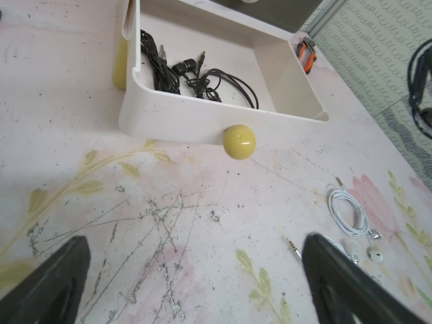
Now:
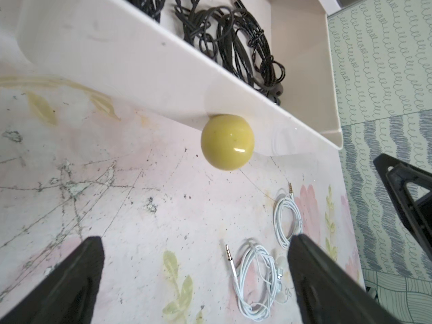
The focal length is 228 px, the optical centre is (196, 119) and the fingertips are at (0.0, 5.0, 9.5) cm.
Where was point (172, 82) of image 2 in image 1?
[195, 119]
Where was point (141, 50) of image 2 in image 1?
[175, 108]
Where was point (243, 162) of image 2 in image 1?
[251, 150]
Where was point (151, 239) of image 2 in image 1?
[222, 241]
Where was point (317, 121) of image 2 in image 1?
[307, 111]
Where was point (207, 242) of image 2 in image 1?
[270, 239]
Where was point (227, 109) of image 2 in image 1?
[232, 123]
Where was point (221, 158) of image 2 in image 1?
[236, 152]
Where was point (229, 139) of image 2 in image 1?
[237, 138]
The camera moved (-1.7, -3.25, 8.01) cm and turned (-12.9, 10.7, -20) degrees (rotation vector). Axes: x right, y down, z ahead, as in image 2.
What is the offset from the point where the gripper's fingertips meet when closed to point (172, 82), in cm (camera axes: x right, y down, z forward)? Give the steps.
Match in image 1: (195, 119)
Lens distortion: small, but non-square pixels can throw off triangulation
Estimated depth ~ 9.4 cm
Right of the camera = (x - centre x) * depth / focal length = (172 - 196) * 9.4 / 228 = -1.0 cm
Down from the camera = (y - centre y) * depth / focal length = (82 - 119) * 9.4 / 228 = -1.5 cm
Offset = (right, down, depth) - fingertips = (-1.0, -1.5, 9.4) - (0.0, 5.0, 9.5) = (-1.0, -6.5, -0.1) cm
If I closed now, would that point be between the fingertips? no
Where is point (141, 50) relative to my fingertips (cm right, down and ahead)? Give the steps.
Match in image 1: (175, 108)
Lens distortion: small, but non-square pixels can throw off triangulation
Estimated depth ~ 7.5 cm
Right of the camera ~ -1.8 cm
Down from the camera ~ -2.1 cm
Offset = (right, down, depth) - fingertips = (-1.8, -2.1, 7.5) - (0.0, 5.0, 9.5) = (-1.8, -7.1, -2.0) cm
If I closed now, would that point be between the fingertips? no
